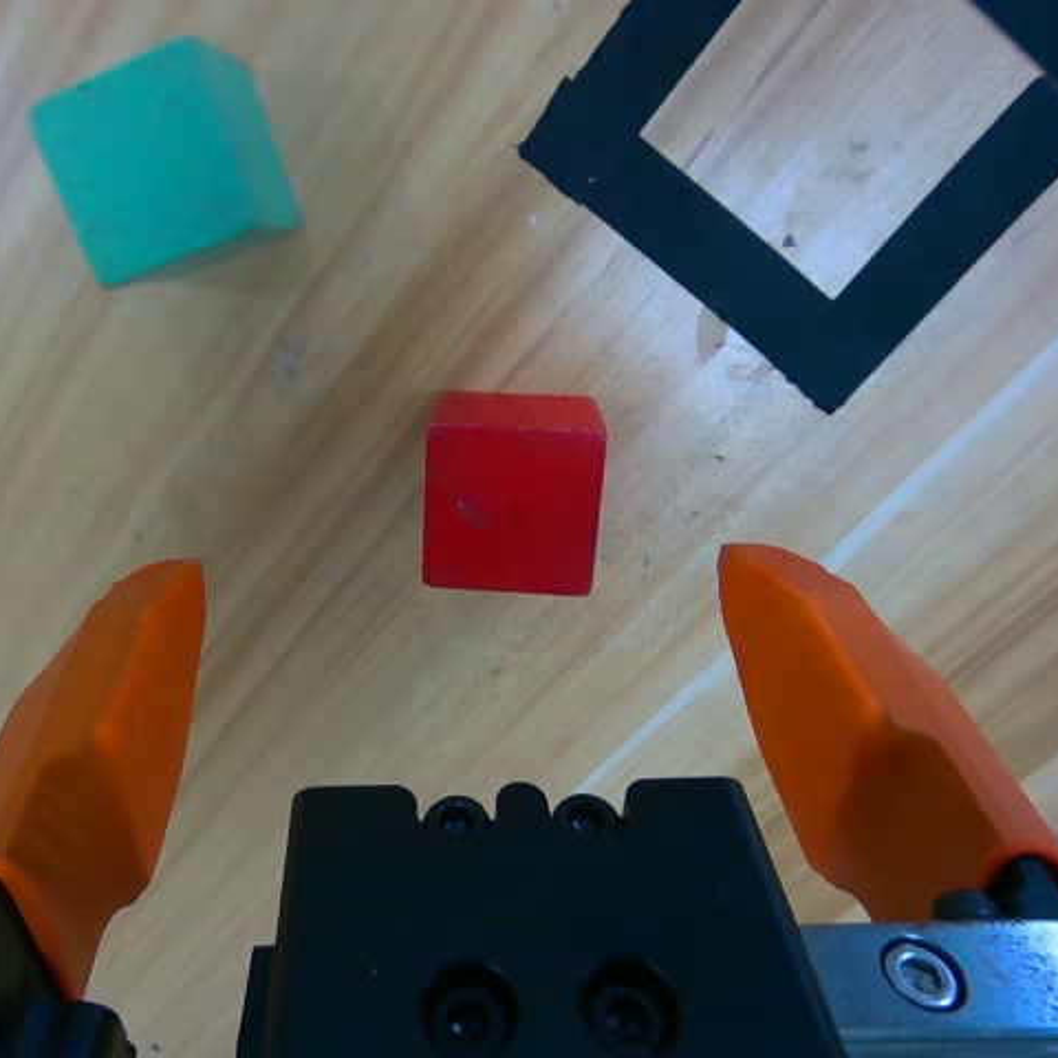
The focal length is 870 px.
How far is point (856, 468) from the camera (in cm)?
22.4
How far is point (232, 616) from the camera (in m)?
0.263
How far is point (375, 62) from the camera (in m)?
0.207
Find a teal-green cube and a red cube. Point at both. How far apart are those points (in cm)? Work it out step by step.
Teal-green cube: pixel (159, 153), depth ≈ 18.1 cm
Red cube: pixel (512, 457), depth ≈ 19.3 cm
Offset across the image ≈ 9.8 cm
Depth offset = 19.3 - 18.1 = 1.2 cm
Distance = √(offset across the image² + depth offset²) = √(9.8² + 1.2²) = 9.9 cm
